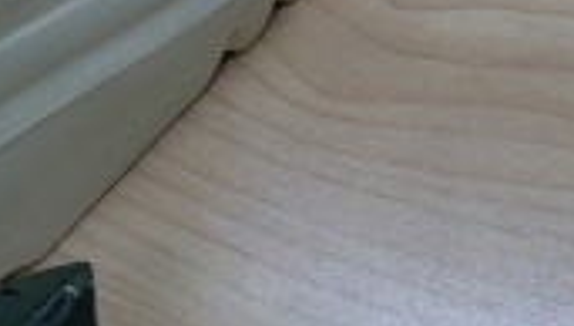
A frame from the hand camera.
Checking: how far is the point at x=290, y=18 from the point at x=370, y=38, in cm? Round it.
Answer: 2 cm
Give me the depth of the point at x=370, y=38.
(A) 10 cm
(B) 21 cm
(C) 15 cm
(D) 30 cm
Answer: (C)
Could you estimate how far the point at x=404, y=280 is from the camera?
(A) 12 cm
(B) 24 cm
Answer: (A)
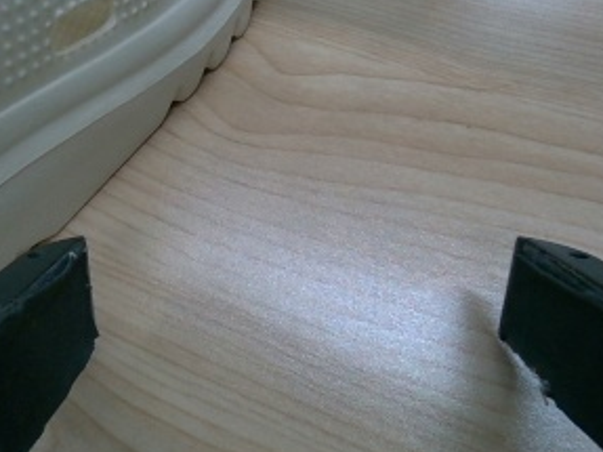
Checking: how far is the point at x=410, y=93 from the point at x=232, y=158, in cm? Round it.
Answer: 6 cm
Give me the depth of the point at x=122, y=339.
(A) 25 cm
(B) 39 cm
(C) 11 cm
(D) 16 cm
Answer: (C)
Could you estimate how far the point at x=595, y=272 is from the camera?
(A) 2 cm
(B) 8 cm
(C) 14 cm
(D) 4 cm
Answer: (B)
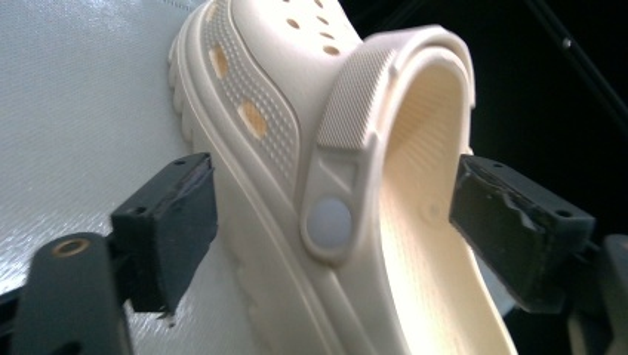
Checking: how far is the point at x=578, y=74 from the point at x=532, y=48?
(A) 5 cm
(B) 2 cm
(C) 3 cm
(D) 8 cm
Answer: (D)
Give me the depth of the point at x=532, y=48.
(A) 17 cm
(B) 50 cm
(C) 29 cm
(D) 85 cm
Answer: (B)
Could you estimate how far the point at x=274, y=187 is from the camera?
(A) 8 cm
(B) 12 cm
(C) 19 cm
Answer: (B)
